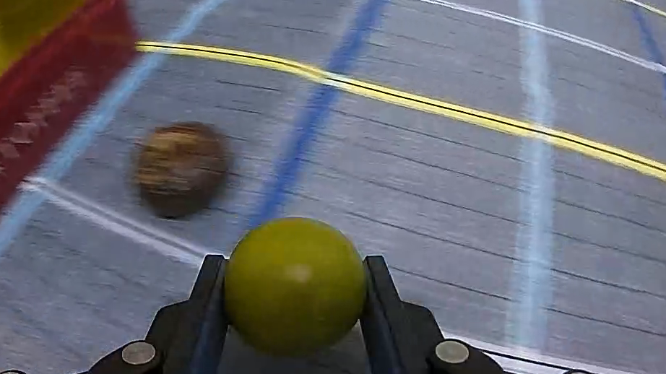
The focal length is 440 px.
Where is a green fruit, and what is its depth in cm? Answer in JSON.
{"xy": [295, 284], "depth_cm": 9.5}
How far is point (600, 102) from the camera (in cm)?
20.0
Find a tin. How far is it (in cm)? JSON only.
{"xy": [6, 140], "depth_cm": 16.7}
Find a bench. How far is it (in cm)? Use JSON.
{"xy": [512, 183], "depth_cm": 16.9}
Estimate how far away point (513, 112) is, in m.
0.197
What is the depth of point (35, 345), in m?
0.131
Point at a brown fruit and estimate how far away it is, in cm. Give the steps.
Position in the image: (180, 169)
Edges: (131, 170), (229, 170)
Span in pixels = 229 - 131 = 98 px
Actual span ≈ 3.8 cm
Distance = focal length * actual span / span in pixels = 440 * 3.8 / 98 = 17.1 cm
